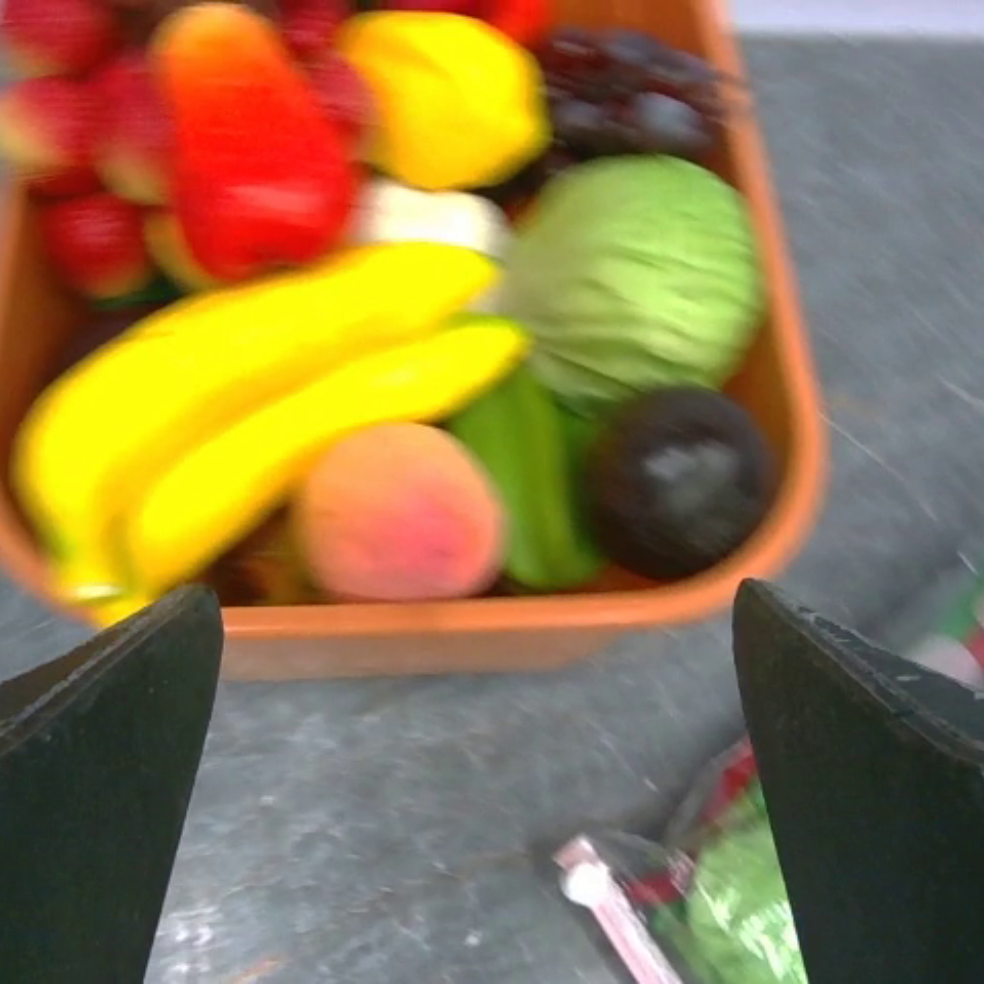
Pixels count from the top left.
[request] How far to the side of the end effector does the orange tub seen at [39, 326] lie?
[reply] 15 centimeters to the left
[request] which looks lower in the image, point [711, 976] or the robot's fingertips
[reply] point [711, 976]
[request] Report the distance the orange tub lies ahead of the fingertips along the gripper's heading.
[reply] roughly 16 centimeters
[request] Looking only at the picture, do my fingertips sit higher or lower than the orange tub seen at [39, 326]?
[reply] lower
